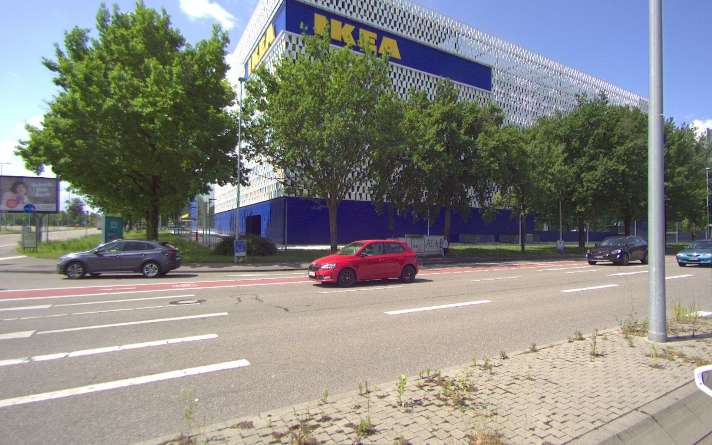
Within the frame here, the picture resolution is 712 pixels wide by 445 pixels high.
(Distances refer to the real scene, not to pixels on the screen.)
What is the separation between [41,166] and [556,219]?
42823 millimetres

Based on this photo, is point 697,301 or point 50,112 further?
point 50,112

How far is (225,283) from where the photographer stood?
11.5 m

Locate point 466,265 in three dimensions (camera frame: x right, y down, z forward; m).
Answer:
(5.51, 1.98, 18.62)

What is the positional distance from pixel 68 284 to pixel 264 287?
6.19m

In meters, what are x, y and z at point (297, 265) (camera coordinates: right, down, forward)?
(-3.19, 2.02, 19.12)

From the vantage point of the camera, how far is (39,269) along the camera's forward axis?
15.8 meters

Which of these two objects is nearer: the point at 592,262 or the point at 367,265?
the point at 367,265

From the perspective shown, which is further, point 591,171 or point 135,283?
point 591,171

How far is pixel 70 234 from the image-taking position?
107ft

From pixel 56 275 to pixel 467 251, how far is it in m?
26.2

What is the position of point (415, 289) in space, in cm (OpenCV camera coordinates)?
(156, 170, 1003)

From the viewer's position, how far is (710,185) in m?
50.7

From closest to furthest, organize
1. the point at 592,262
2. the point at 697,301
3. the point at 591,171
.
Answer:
1. the point at 697,301
2. the point at 592,262
3. the point at 591,171

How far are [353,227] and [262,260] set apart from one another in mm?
21627

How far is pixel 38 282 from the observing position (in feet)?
37.7

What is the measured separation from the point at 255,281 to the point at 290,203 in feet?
86.1

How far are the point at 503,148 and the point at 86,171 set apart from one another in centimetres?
2586

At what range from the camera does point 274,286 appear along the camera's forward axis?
10727 millimetres

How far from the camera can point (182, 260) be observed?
14.8 m

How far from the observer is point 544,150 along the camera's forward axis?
39038 mm

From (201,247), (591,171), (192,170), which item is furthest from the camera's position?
(591,171)

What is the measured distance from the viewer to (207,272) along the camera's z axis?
15.9 m
